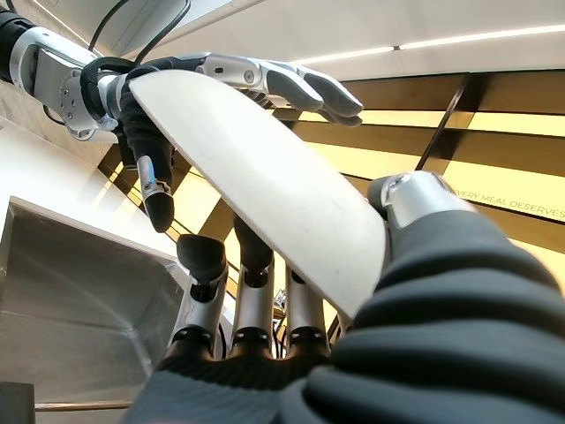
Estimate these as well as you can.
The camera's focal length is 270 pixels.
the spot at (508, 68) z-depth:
488mm
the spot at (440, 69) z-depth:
559mm
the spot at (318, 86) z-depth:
163mm
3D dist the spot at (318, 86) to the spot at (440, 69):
554mm
